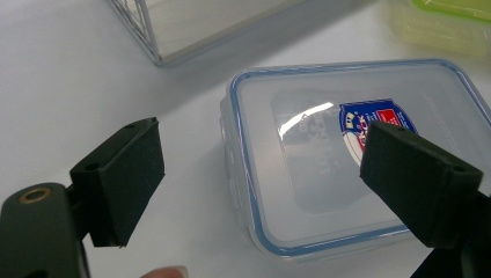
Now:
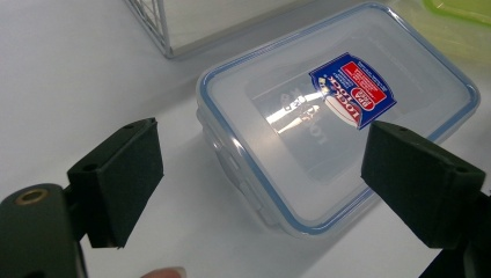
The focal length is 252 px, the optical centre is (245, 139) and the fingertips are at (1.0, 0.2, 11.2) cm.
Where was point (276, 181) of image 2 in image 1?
[261, 196]
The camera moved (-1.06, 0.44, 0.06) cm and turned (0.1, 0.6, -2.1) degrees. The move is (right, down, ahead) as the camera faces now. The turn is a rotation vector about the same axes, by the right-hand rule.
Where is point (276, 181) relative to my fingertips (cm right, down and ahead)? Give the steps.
Same point in image 1: (261, 196)
Lens distortion: small
With the camera's turn undone = (261, 196) rotated by (-0.1, -0.6, 2.1) degrees = (256, 197)
Shift in x = 256 - 276 = -20 px
Pixels from centre = 256 - 245 = 11 px
Depth = (focal length * move right - pixels from centre * move ahead) / shift = (252 * (-1.06) - 11 * 0.06) / (-20) = (-267.12 - 0.66) / (-20) = -267.78 / (-20) = 13.4 cm
Right of the camera = (x - centre x) * depth / focal length = (276 - 245) * 13.4 / 252 = 1.6 cm
Down from the camera = (y - centre y) * depth / focal length = (181 - 139) * 13.4 / 252 = 2.2 cm
From the fingertips = (right, down, depth) - fingertips = (1.6, 2.2, 13.4) - (1.0, 0.2, 11.2) = (0.6, 2.0, 2.2) cm
Would closing now pinch that exact spot? no
